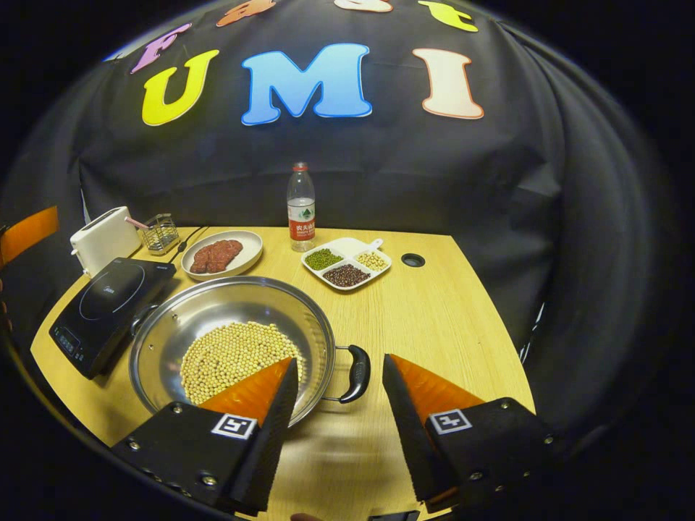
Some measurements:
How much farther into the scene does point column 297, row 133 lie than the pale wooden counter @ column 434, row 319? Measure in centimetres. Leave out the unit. 14.5
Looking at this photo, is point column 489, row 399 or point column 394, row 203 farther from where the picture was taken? point column 394, row 203
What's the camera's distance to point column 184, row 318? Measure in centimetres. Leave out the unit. 27.4
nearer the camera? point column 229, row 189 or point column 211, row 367 point column 211, row 367
